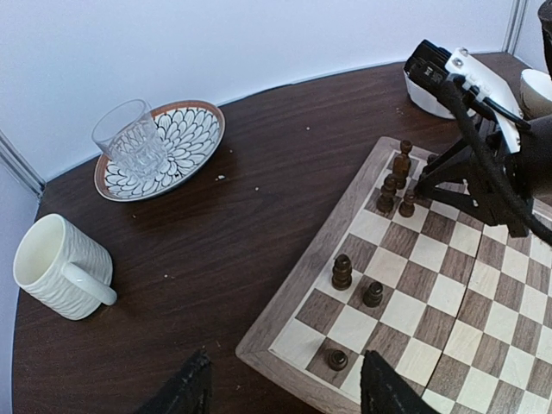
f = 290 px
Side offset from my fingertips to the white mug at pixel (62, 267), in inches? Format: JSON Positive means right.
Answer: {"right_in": -8.6}
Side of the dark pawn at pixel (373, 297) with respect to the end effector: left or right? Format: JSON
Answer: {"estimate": "right"}
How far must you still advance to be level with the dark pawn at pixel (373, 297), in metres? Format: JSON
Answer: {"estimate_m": 0.100}
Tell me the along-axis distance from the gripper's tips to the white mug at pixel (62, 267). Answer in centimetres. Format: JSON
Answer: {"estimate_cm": 11.7}
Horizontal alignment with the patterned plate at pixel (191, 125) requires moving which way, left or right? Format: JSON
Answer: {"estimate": "left"}
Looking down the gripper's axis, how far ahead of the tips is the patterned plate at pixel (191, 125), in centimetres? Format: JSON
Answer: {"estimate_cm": 37.7}
